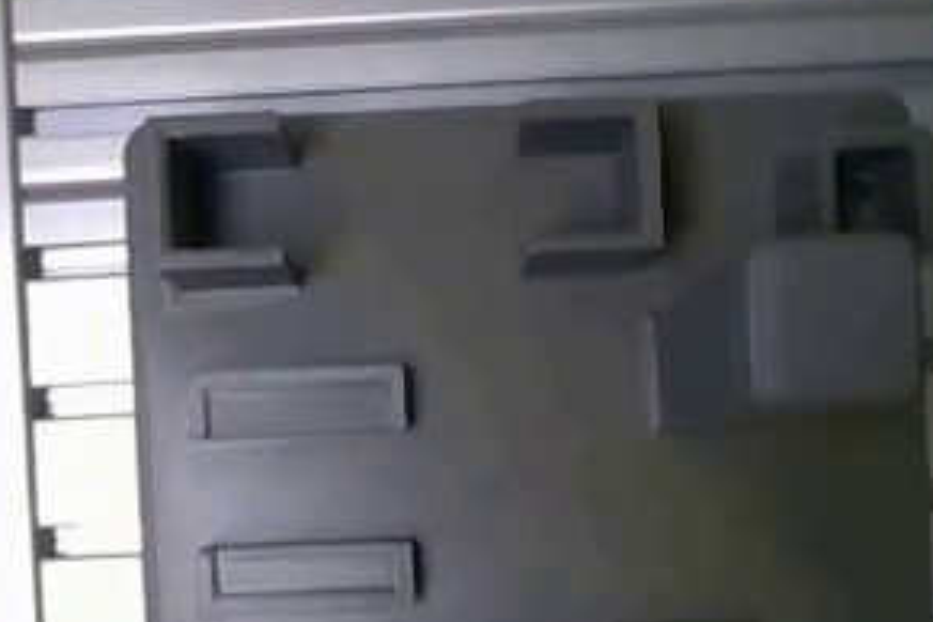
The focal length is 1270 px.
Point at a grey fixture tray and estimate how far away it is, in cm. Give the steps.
Pixel: (533, 472)
Endpoints: (145, 495), (924, 467)
Span in the image = √((924 − 145)² + (495 − 467)²) = 780 px
Real span ≈ 21.5 cm
Distance from the camera = focal length × real span ÷ span in the image = 1270 × 21.5 ÷ 780 = 35.0 cm
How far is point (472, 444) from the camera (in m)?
0.347
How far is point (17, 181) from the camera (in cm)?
35.9
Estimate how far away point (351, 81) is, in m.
0.354
